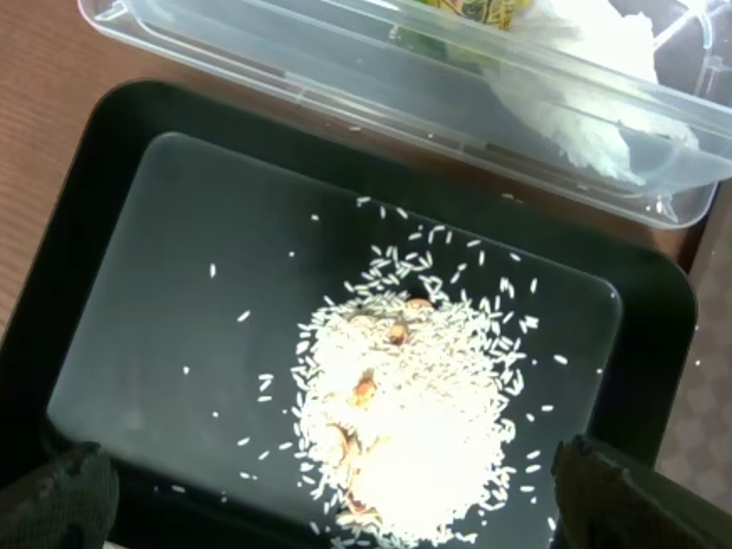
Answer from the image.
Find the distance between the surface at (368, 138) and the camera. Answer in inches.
10.6 inches.

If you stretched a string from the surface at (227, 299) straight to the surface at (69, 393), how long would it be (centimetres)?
8.8 centimetres.

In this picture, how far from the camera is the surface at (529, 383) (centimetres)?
26.6 centimetres.

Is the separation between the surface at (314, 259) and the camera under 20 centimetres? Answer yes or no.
No.

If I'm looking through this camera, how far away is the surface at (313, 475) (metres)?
0.255 metres.

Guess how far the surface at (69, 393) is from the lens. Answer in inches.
9.9 inches.

